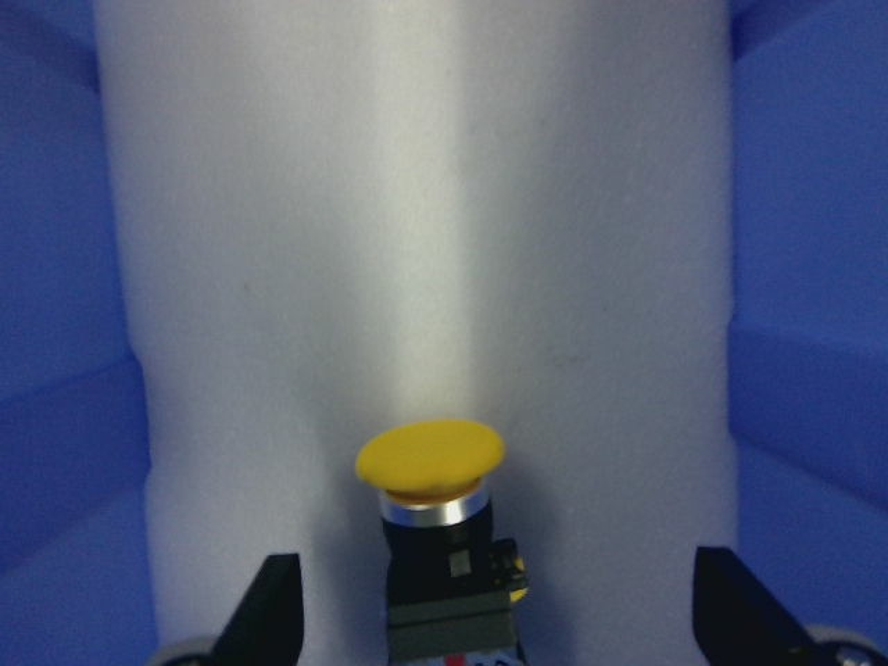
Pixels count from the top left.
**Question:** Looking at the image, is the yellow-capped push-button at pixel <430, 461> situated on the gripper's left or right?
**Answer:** Left, I think.

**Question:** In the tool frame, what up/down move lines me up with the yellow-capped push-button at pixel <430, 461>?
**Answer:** Move 0.024 m up.

